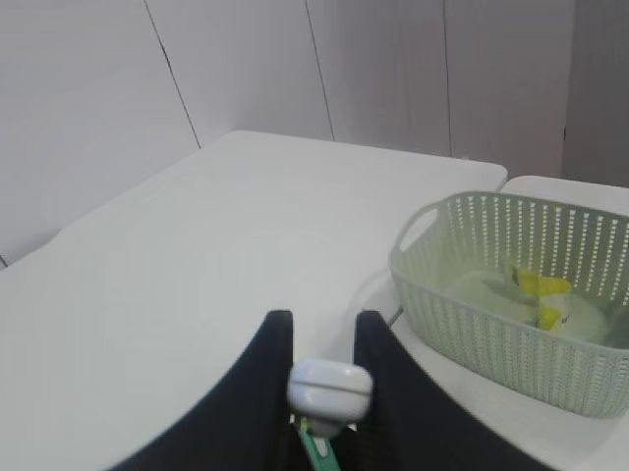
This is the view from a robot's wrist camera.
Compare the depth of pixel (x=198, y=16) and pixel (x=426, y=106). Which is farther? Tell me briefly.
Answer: That would be pixel (x=426, y=106).
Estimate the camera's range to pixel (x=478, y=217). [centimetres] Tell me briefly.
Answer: Close to 49 cm.
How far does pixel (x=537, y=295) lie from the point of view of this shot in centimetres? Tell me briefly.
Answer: About 45 cm from the camera.
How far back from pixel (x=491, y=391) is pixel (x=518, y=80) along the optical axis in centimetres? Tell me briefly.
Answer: 110 cm more distance.
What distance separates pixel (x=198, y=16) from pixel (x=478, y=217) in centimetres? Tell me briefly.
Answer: ~64 cm
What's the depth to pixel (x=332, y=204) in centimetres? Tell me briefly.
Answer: The depth is 69 cm.
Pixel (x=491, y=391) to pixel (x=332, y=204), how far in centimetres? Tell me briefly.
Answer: 35 cm
